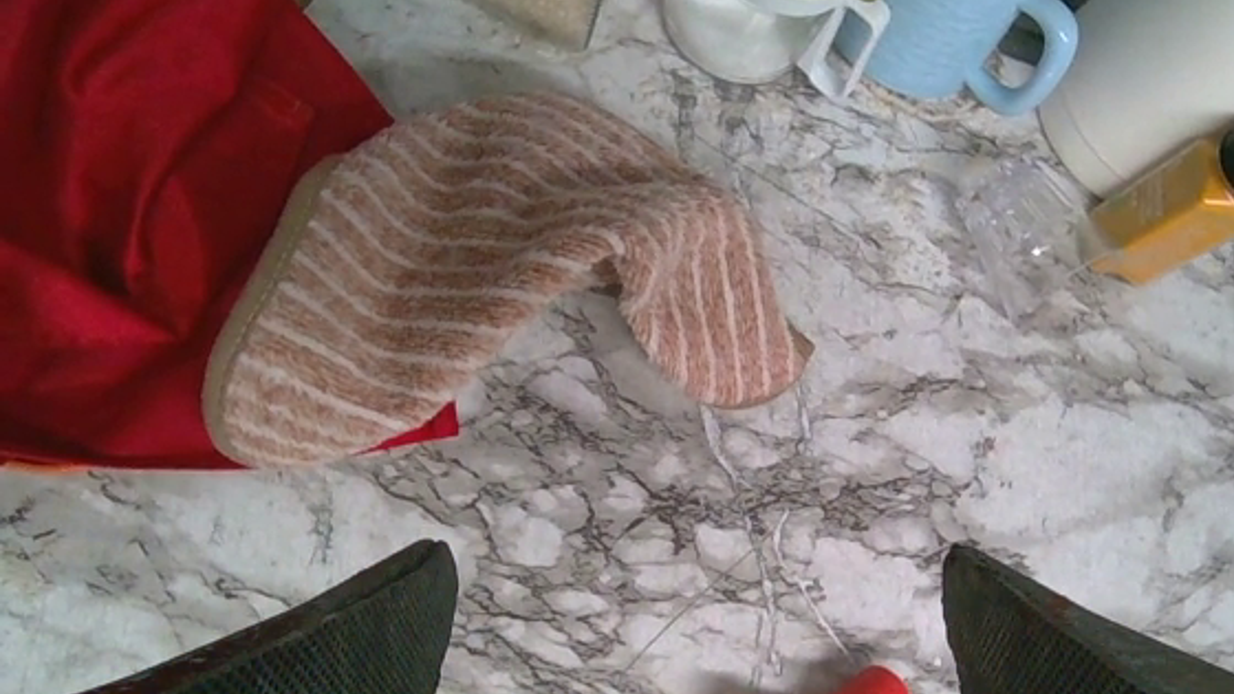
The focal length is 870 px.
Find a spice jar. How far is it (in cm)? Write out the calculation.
Pixel: (1213, 190)
Opposite edges: (1168, 161), (1214, 246)
Apparent size = sqrt((1214 - 1168)^2 + (246 - 161)^2) = 97 px
Actual size: about 5.2 cm
Depth = focal length * actual size / apparent size = 870 * 5.2 / 97 = 46.6 cm
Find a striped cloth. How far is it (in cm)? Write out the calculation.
Pixel: (419, 245)
Opposite edges: (238, 303), (754, 234)
Apparent size = sqrt((754 - 238)^2 + (303 - 234)^2) = 521 px
Actual size: about 19.6 cm
Depth = focal length * actual size / apparent size = 870 * 19.6 / 521 = 32.7 cm
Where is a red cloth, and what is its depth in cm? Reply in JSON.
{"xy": [172, 91], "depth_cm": 30.2}
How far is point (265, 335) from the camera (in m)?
0.279
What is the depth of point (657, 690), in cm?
36.7
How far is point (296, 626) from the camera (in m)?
0.103
